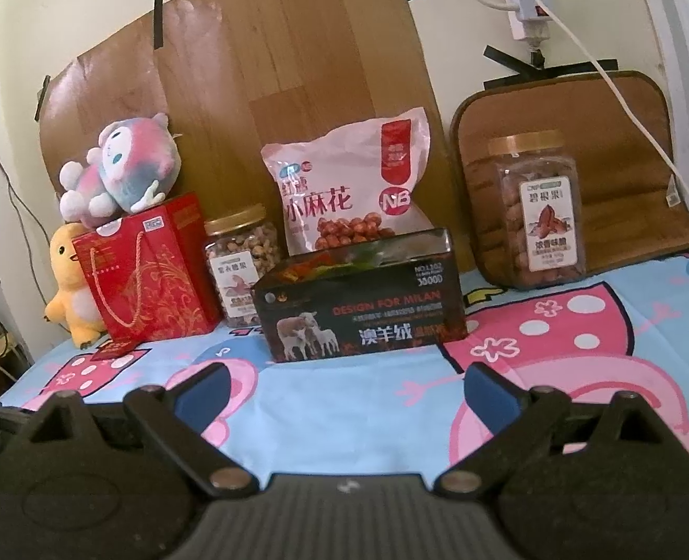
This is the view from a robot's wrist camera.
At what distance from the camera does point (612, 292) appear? 32.8 centimetres
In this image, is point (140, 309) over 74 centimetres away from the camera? no
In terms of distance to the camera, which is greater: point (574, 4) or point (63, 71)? point (63, 71)
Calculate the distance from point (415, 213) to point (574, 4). 41.6 centimetres
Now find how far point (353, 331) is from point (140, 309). 35.3 centimetres
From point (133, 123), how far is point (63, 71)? 29.6 centimetres
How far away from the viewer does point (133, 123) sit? 49.5 centimetres
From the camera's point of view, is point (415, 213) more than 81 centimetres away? no
